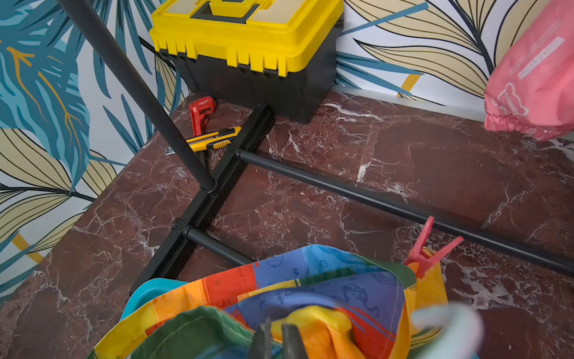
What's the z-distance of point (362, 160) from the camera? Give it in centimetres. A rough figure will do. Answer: About 47 centimetres
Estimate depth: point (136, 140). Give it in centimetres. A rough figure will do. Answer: About 66 centimetres
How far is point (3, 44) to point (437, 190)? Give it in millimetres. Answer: About 708 millimetres
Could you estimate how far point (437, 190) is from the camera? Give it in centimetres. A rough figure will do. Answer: About 42 centimetres
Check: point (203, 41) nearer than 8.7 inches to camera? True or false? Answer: False
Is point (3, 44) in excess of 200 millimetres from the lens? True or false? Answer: True
